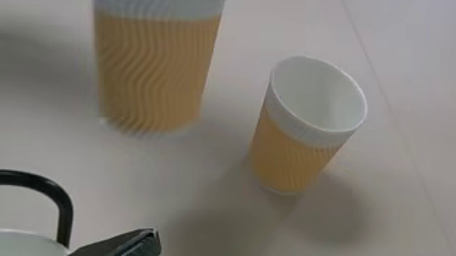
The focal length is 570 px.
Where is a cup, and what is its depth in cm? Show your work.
Location: (159, 9)
Opposite edges: (94, 26), (211, 53)
Span in the image = sqrt((211 - 94)**2 + (53 - 26)**2) = 120 px
True span ~ 5.9 cm
Depth = focal length * true span / span in the image = 570 * 5.9 / 120 = 28.0 cm
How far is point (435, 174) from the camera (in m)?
0.504
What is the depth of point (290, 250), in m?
0.399
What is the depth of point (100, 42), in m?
0.279
